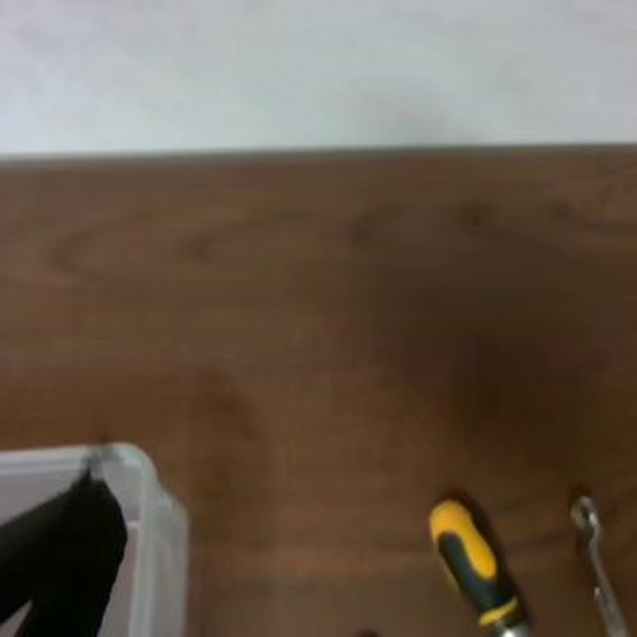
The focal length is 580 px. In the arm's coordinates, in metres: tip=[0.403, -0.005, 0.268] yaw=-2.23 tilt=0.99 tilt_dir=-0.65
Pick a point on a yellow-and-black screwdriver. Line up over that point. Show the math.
Yellow-and-black screwdriver: at (473, 565)
Where the gripper would land: (394, 633)
Offset right in the picture ~ 0.043 m
Offset up in the picture ~ 0.032 m
Picture right, in the arm's axes = (cos(yaw), sin(yaw)) = (cos(-2.23), sin(-2.23)) = (-0.612, -0.790)
Picture up, in the arm's axes = (-sin(yaw), cos(yaw)) = (0.790, -0.612)
Move = offset right * picture right + offset up * picture up = 0.043 * (-0.612, -0.790) + 0.032 * (0.790, -0.612) = (-0.001, -0.054) m
Goal = tip + move = (0.403, -0.005) + (-0.001, -0.054) = (0.402, -0.059) m
Length of the move = sqrt((-0.001)**2 + (-0.054)**2) = 0.054 m
Lined up before moving (within 0.02 m)? 0.054 >= 0.02, so no
